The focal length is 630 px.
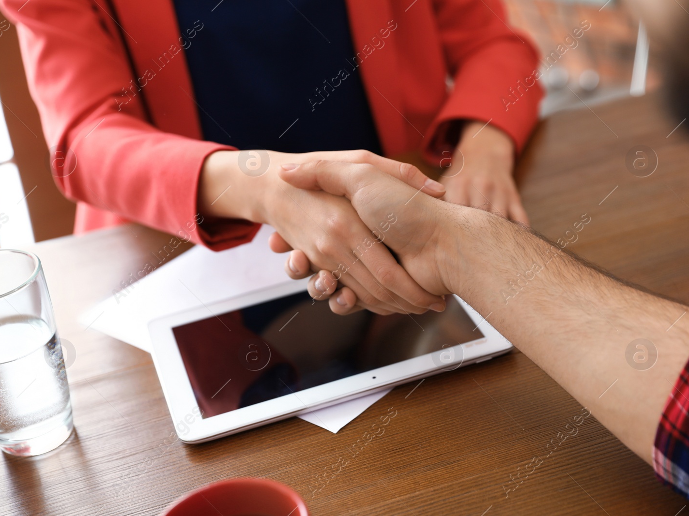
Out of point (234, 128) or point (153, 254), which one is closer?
point (153, 254)

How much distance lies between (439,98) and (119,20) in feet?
1.95

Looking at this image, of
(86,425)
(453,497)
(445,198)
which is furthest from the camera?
(445,198)

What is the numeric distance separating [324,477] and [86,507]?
20 cm

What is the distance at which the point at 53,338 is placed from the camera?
0.60 meters

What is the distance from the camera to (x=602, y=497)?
1.65 feet

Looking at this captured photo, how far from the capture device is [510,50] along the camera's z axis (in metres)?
1.16

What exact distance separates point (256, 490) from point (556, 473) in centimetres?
26

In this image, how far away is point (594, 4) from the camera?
3027 millimetres

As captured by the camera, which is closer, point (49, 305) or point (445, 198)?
point (49, 305)

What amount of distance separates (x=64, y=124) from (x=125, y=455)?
57cm

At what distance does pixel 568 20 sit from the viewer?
3162mm

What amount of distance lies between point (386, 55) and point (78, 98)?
0.52 meters

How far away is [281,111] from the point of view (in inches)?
43.9

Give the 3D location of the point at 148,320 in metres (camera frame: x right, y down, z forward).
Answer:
(-0.23, 0.07, 0.74)

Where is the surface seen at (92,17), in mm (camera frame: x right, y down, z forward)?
(-393, -375, 988)

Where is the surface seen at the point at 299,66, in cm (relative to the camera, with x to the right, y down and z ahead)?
(-8, -33, 110)

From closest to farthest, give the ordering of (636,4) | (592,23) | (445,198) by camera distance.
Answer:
(445,198)
(636,4)
(592,23)

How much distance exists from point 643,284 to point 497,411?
27 cm

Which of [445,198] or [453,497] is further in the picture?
[445,198]

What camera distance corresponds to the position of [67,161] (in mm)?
953

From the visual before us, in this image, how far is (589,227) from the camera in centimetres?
83

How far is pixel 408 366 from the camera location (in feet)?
2.10
